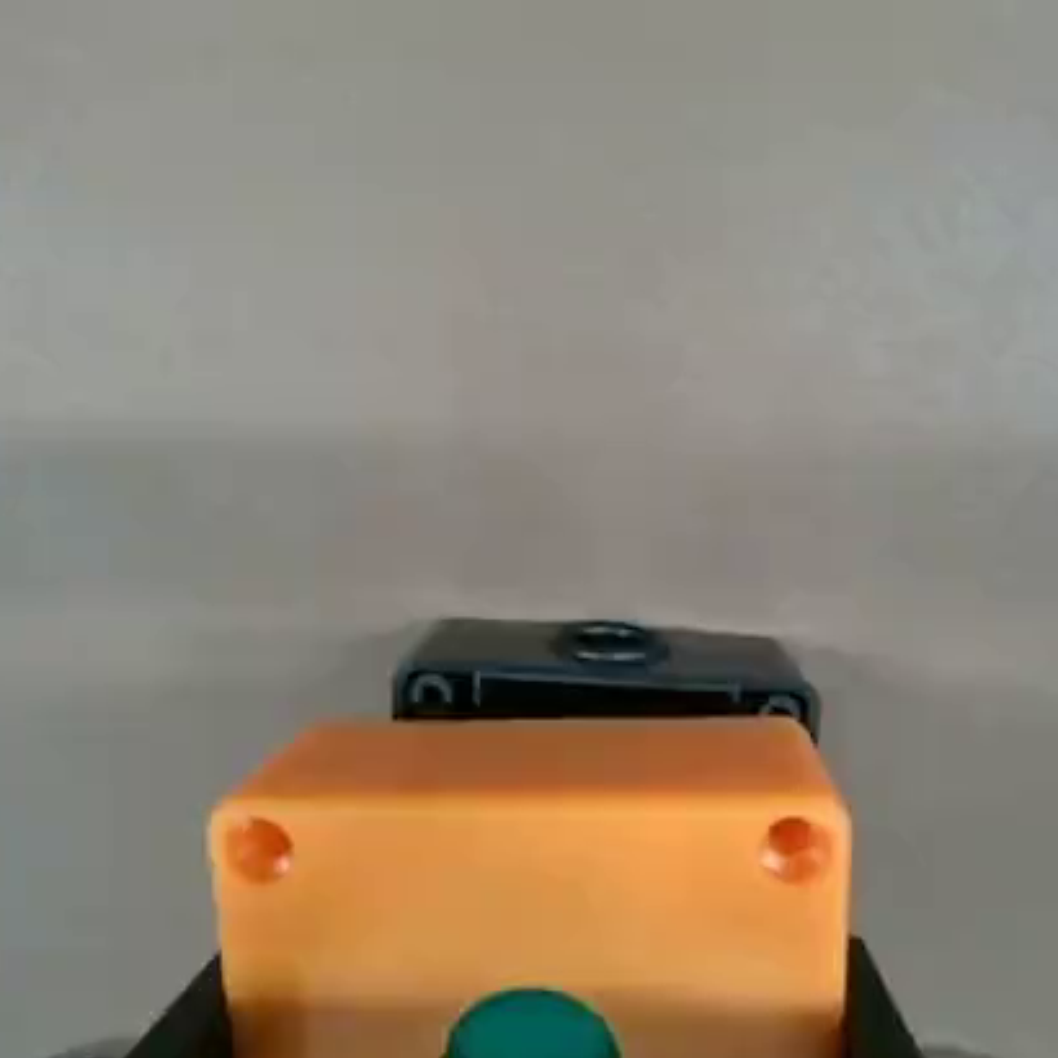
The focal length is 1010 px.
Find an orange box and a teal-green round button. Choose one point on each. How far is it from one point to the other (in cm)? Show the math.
Orange box: at (651, 870), depth ≈ 11.7 cm
Teal-green round button: at (532, 1056), depth ≈ 12.2 cm
Offset across the image ≈ 2.8 cm
Depth offset = 12.2 − 11.7 = 0.5 cm
Total distance = √(offset across the image² + depth offset²) = √(2.8² + 0.5²) = 2.8 cm
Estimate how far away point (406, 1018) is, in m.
0.12
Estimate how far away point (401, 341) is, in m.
0.18
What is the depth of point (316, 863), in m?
0.12
